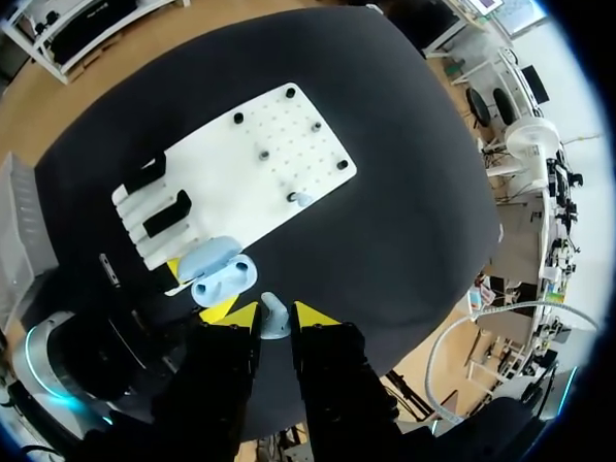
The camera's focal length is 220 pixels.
Judging by depth only, is the spot at x=168, y=258 nearer to the viewer than the spot at x=297, y=406? Answer yes or no.
yes
Judging by depth only, is the spot at x=188, y=138 nearer to the viewer than the spot at x=339, y=314? Answer yes or no.
yes
Judging by depth only, is the spot at x=160, y=177 nearer to the viewer than the spot at x=341, y=224? Answer yes or no.
yes
Would you say the spot at x=442, y=152 lies more than 0.2 metres from where the camera is? Answer yes or no.
yes
